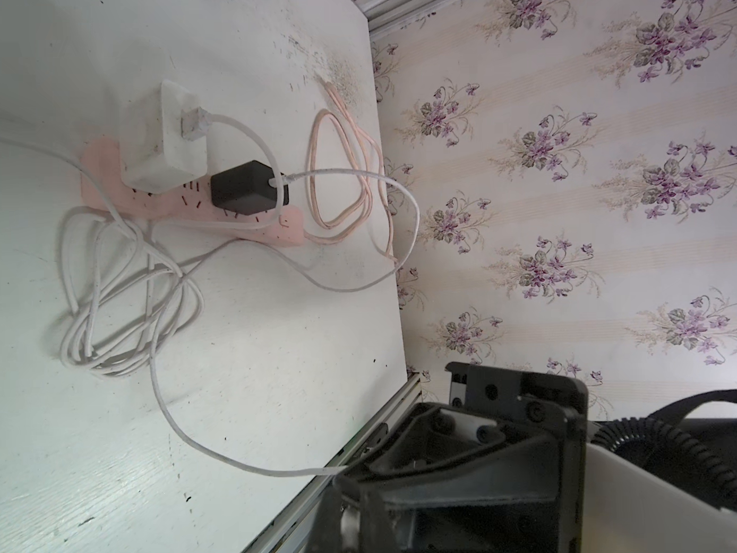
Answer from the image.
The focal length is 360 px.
<question>Lining up with the white charger located at (166, 138) — what's the left/right and up/down move for the gripper in cm? Round it. Write numbers in words.</question>
<answer>Left twelve centimetres; up seven centimetres</answer>
<question>how much further does the gripper need to advance to be level with the white charger located at (166, 138)
Give it in cm. Round it. Write numbers in words.</question>
<answer>Eighteen centimetres</answer>
<question>Check the distance from my fingertips to the pink power strip located at (202, 212). Give it in cm. Round it. Write numbers in words.</question>
<answer>Twenty-eight centimetres</answer>
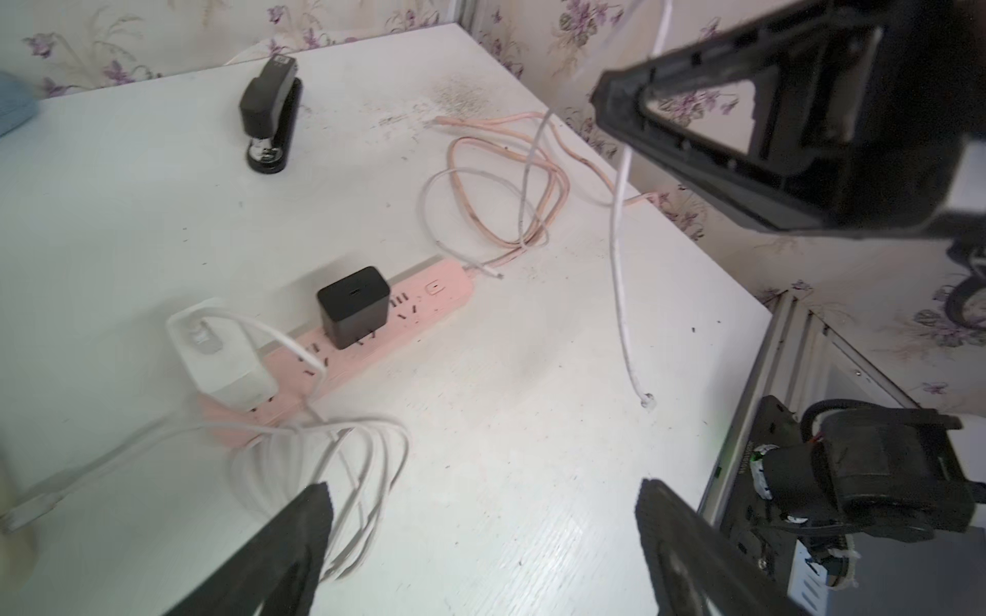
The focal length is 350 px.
<question>how much further does the gripper need to advance to be level with the white charger located at (225, 357)
Give it in cm. Round it. Write numbers in words.</question>
<answer>Eleven centimetres</answer>
<question>Check the distance from my fingertips to the black charger located at (353, 307). Give it in cm. Round it. Write numbers in words.</question>
<answer>Nineteen centimetres</answer>
